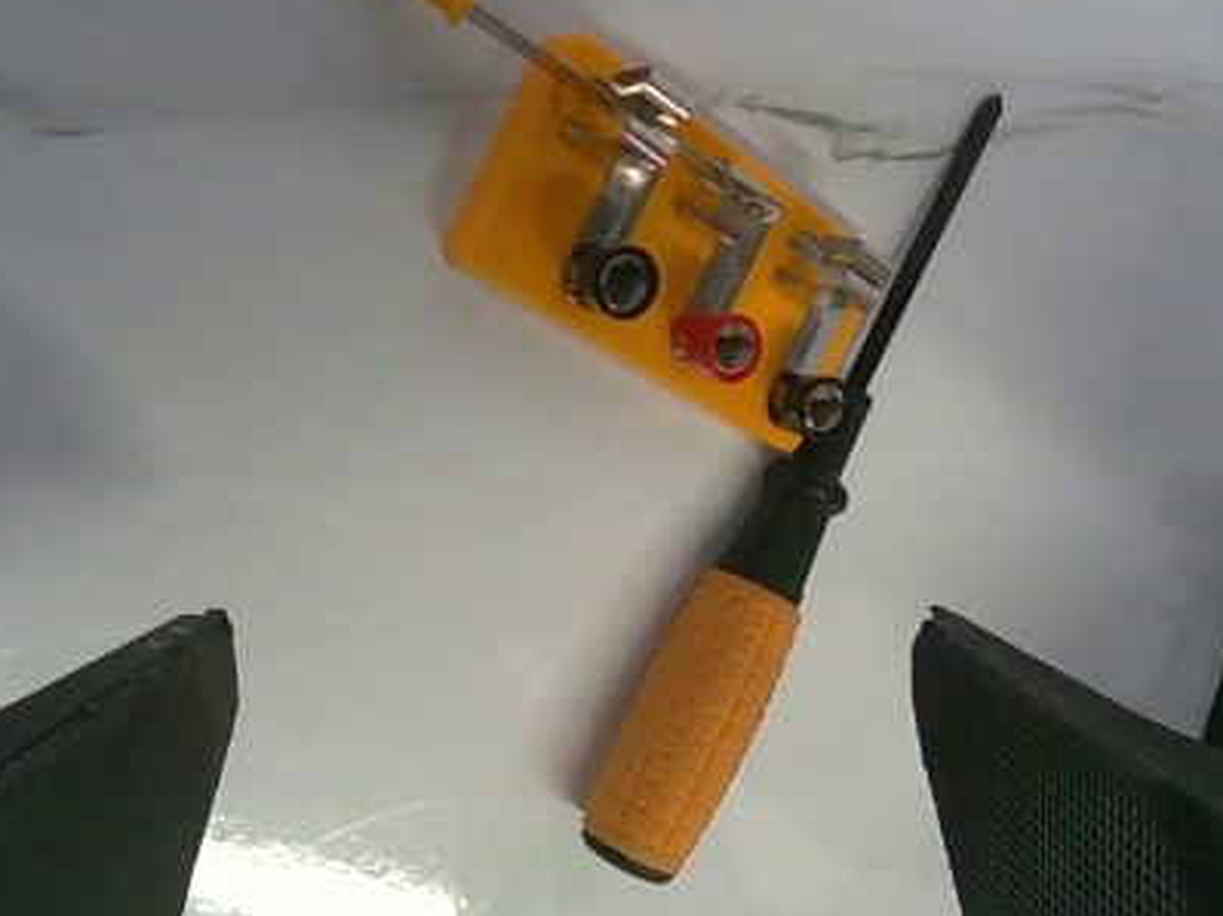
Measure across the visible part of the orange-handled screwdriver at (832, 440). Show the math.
Real size: about 16.1 cm
Edge pixels: (621, 864), (1000, 105)
Size in the image = sqrt((1000 - 621)^2 + (864 - 105)^2) = 848 px
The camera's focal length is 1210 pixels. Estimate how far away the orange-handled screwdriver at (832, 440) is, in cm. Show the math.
Depth = focal length * real size / size in the image = 1210 * 16.1 / 848 = 23.0 cm
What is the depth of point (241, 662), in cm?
18.6
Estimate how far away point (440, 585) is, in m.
0.20
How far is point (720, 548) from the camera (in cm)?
22.8
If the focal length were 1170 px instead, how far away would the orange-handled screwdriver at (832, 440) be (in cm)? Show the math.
Depth = focal length * real size / size in the image = 1170 * 16.1 / 848 = 22.2 cm
